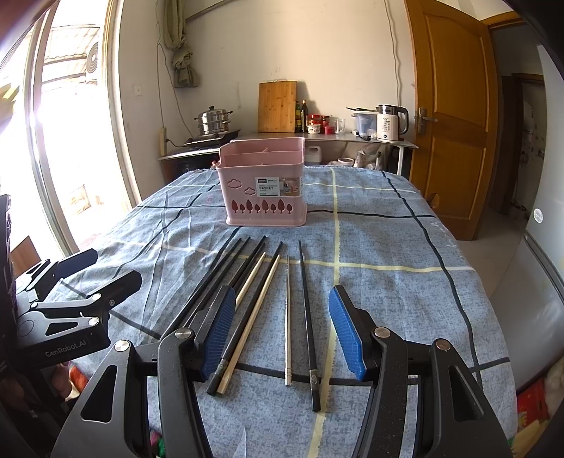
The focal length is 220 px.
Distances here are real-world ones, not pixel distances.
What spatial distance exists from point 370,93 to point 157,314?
6.012 feet

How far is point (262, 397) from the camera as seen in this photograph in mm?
145

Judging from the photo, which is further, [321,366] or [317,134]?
[317,134]

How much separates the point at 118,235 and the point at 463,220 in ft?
6.820

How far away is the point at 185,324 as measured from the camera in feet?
0.691

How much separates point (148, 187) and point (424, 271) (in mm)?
1733

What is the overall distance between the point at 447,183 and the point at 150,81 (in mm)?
2350

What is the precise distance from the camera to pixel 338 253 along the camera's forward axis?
0.299 meters

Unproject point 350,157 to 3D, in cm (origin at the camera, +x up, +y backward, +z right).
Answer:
(64.3, -162.1, 57.2)

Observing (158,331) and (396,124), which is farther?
(396,124)

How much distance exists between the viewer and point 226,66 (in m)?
1.390

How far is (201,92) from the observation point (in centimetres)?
154.5

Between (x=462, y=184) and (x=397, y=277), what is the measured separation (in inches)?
62.82

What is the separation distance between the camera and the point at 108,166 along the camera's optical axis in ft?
4.021

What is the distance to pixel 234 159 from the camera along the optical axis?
37.4 cm

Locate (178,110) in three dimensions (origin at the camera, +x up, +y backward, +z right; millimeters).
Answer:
(1095, -1492, -885)

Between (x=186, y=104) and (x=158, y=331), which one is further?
(x=186, y=104)

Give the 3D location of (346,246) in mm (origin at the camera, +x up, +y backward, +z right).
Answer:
(-15, -309, 97)

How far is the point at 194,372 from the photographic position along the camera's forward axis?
0.060 m

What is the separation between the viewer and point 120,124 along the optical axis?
3.407ft

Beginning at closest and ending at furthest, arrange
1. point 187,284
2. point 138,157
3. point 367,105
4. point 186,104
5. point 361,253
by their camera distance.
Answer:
point 187,284
point 361,253
point 138,157
point 367,105
point 186,104

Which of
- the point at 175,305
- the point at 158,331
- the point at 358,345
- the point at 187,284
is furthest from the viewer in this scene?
the point at 187,284

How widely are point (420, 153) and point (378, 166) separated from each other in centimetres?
37.0
